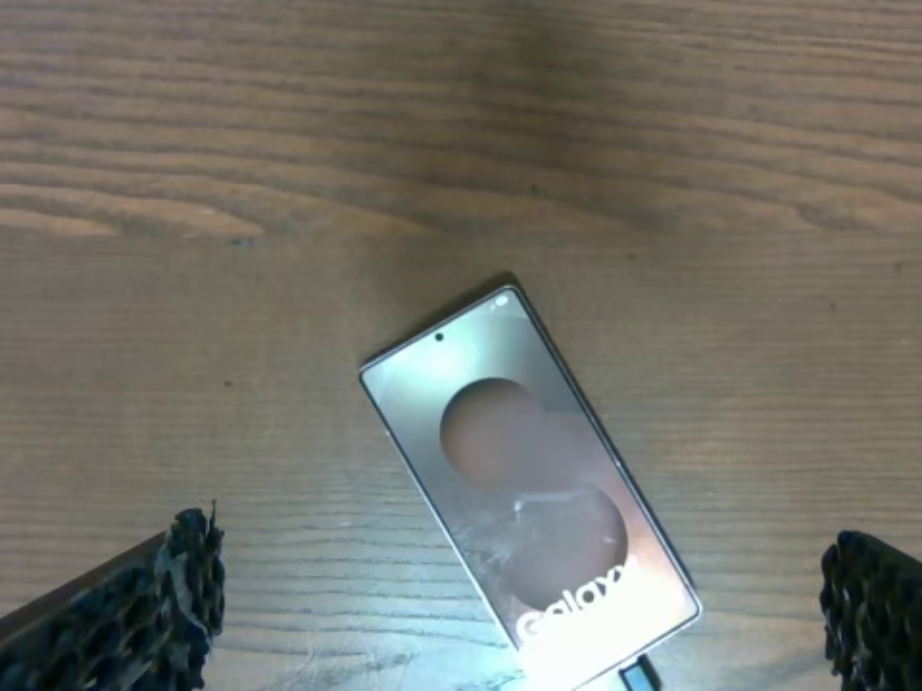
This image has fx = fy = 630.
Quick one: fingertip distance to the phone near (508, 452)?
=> Around 16.7 cm to the phone near (508, 452).
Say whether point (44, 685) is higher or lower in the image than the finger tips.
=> In the image, point (44, 685) appears lower than the finger tips.
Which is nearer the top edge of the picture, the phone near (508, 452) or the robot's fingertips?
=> The phone near (508, 452) is closer to the top edge than the robot's fingertips.
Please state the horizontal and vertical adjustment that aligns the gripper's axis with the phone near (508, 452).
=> The gripper should go 1.1 cm to the left and 8.3 cm down.
